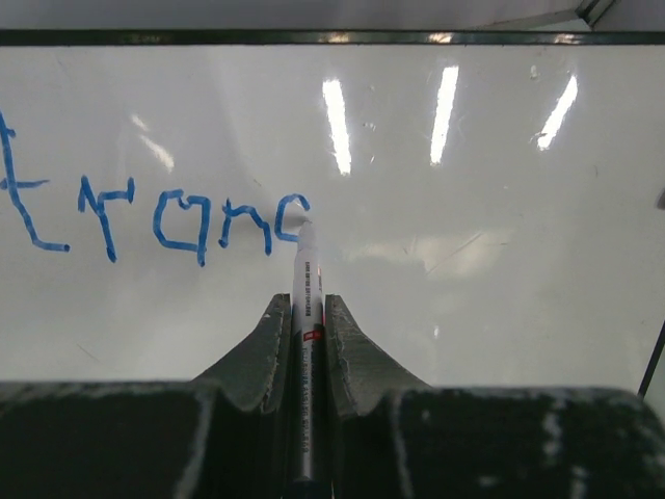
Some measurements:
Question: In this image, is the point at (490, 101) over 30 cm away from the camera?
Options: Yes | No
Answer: No

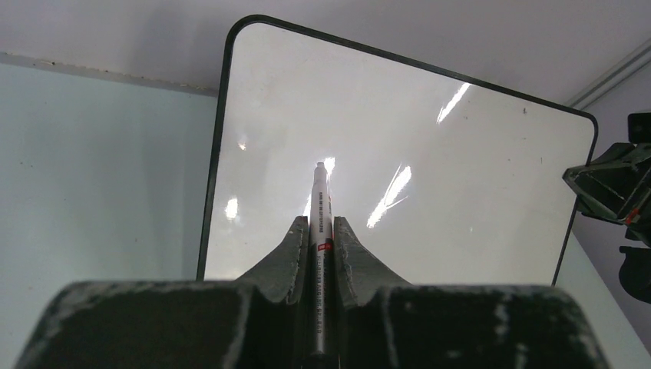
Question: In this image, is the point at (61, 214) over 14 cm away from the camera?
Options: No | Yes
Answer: Yes

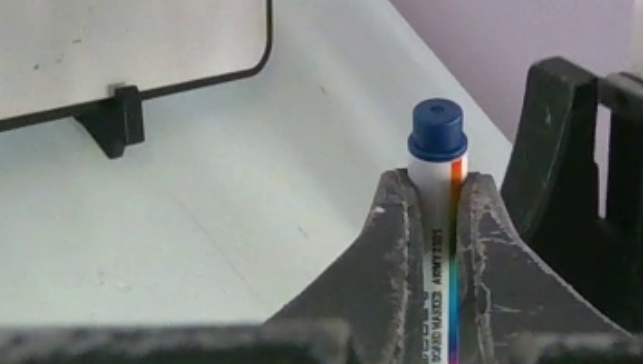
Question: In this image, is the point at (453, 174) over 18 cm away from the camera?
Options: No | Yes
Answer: No

